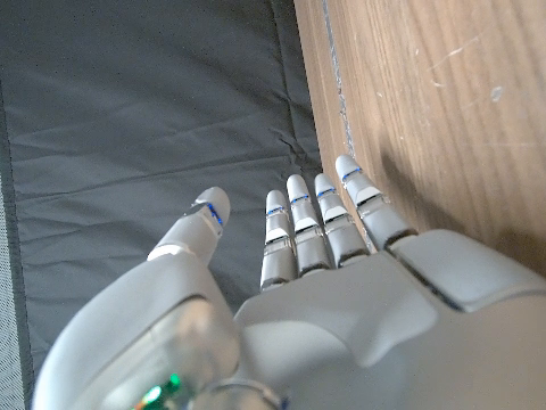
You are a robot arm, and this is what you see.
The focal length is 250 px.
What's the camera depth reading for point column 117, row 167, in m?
0.655 metres
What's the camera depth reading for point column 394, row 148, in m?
0.170 metres
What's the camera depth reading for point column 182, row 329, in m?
0.047 metres
